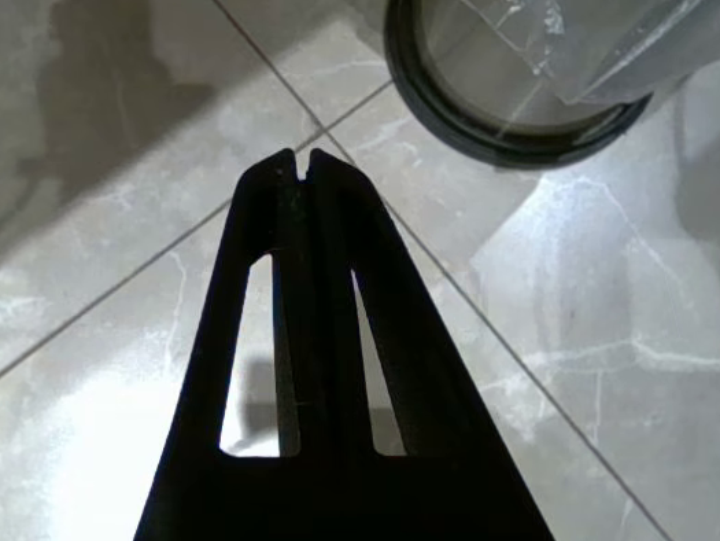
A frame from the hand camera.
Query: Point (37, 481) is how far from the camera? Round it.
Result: 66 cm
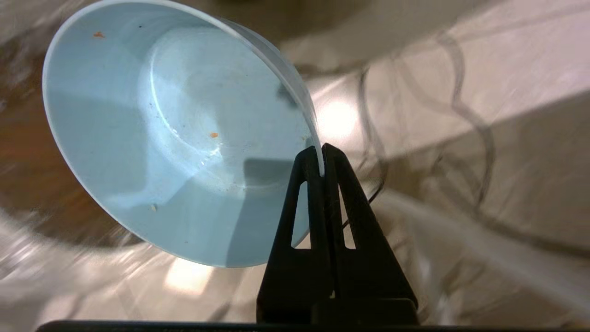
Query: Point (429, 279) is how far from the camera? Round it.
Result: 66 cm
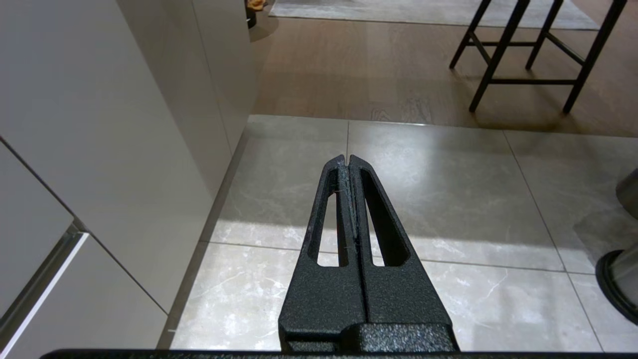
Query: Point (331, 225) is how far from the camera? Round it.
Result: 95 cm
